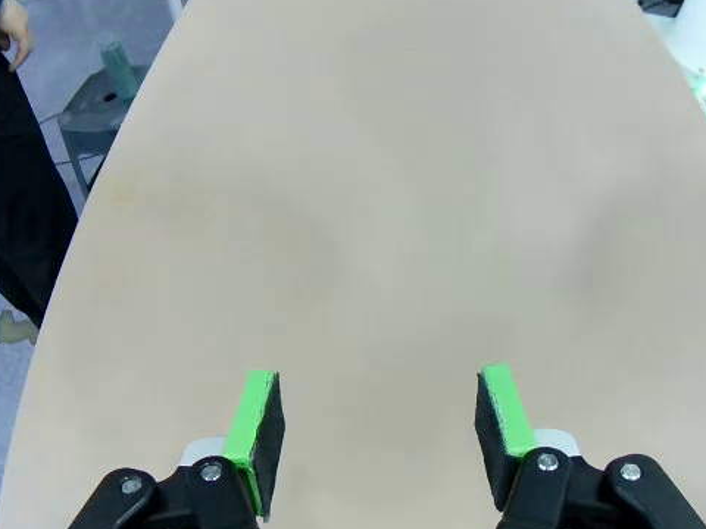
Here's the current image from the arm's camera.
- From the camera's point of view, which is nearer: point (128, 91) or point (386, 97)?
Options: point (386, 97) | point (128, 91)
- point (386, 97)
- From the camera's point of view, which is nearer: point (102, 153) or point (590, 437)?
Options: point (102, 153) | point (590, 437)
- point (590, 437)
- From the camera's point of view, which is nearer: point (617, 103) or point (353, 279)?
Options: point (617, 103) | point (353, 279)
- point (353, 279)
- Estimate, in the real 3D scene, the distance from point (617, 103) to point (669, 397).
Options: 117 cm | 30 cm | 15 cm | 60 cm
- 30 cm
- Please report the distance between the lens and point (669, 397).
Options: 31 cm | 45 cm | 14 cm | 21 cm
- 31 cm
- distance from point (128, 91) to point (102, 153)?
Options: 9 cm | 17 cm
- 17 cm
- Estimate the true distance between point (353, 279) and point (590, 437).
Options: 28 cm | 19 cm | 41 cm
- 19 cm
